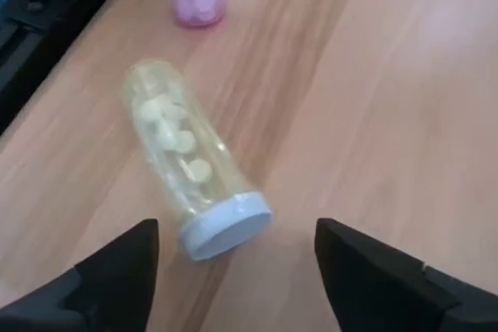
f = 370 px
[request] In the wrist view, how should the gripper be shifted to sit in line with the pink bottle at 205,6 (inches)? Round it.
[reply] left: 0 inches, up: 3 inches
